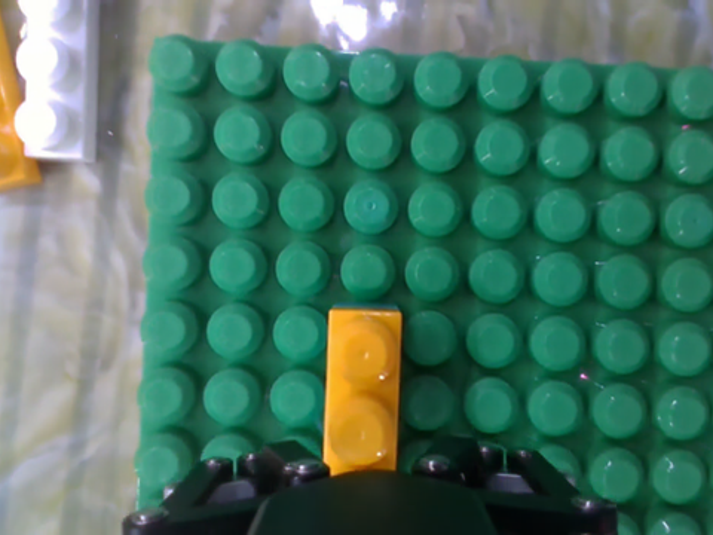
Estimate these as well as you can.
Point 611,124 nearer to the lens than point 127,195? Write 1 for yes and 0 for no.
1

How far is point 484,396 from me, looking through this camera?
12.7 in

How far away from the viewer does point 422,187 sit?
12.7 in

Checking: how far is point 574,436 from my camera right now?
12.9 in

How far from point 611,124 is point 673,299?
3.6 in

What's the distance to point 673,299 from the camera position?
12.7 in

